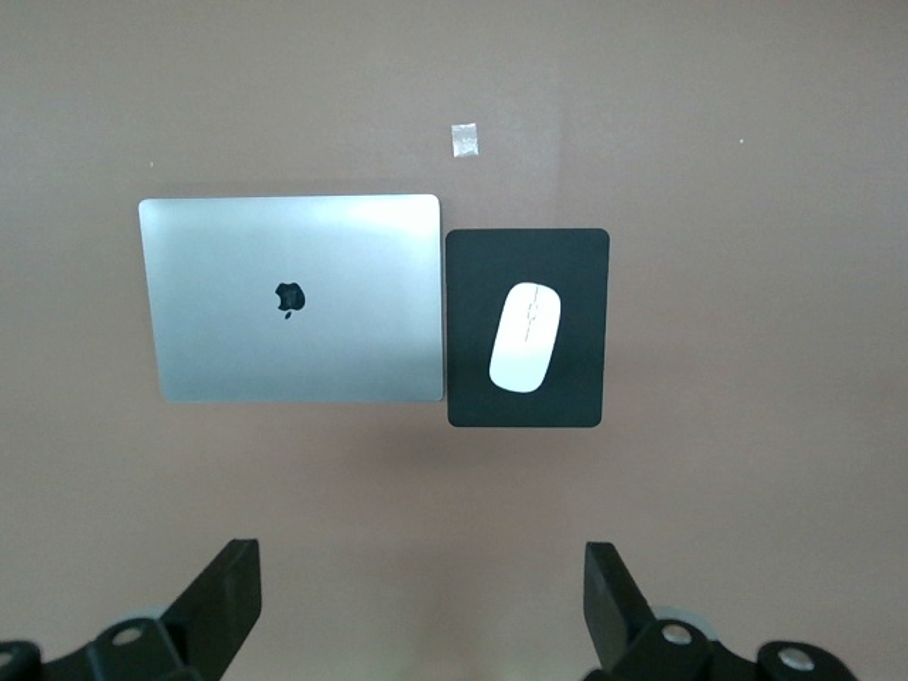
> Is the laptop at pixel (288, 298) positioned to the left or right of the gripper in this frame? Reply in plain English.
Should be left.
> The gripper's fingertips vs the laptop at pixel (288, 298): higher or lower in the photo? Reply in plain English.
The gripper's fingertips are lower in the photo.
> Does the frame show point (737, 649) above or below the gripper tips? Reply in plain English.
In the frame, point (737, 649) is below the gripper tips.
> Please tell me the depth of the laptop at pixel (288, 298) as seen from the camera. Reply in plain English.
The depth is 0.556 metres.
